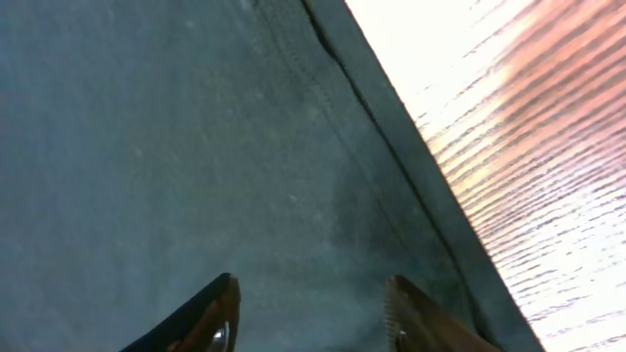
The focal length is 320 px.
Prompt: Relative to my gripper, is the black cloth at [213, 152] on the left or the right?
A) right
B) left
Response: B

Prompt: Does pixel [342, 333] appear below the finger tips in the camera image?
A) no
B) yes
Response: B

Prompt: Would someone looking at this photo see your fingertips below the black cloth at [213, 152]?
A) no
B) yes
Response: B

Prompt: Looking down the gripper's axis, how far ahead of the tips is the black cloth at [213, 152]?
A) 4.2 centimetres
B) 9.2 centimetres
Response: B

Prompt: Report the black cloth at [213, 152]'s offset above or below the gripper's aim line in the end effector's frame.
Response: 1.0 centimetres up.

